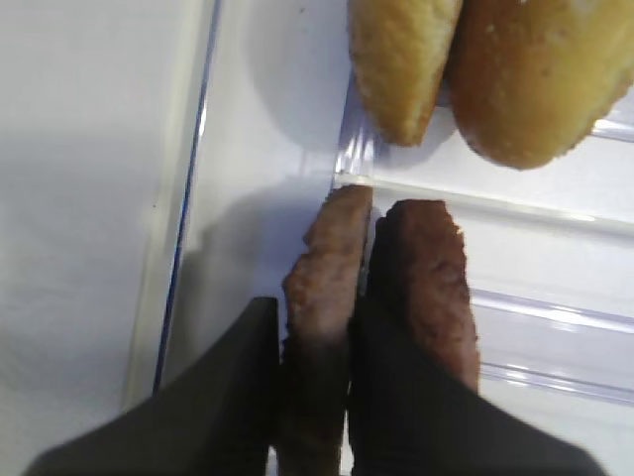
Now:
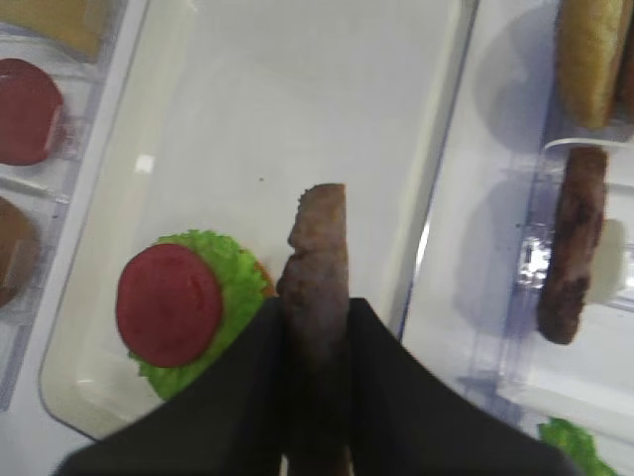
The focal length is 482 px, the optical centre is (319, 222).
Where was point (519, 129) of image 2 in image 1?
[311, 114]
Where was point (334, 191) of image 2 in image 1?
moved
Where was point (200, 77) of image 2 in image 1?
out of view
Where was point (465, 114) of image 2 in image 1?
[233, 86]
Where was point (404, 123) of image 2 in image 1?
[139, 96]
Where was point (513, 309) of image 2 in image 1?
hidden
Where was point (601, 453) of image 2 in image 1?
out of view
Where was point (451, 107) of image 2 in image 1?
[211, 73]
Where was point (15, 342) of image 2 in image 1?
out of view
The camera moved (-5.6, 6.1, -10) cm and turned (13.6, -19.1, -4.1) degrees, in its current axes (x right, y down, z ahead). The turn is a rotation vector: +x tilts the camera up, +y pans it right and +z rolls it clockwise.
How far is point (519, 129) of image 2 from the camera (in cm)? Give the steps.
Match in image 1: (311, 114)
Lens distortion: small
With the camera's turn undone = (311, 114) rotated by (-13.6, 19.1, 4.1) degrees = (480, 234)
Shift in y = 234 - 129 = 105 px
Pixels from centre = 234 - 222 = 12 px
Depth = (focal length * move down - pixels from centre * move ahead) / shift = (482 * 6.1 - 12 * (-10)) / 105 = (2940.2 - (-120)) / 105 = 3060.2 / 105 = 29.1 cm
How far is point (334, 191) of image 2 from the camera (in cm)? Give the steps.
Match in image 1: it moved, so can't triangulate
Depth ~ 13.2 cm
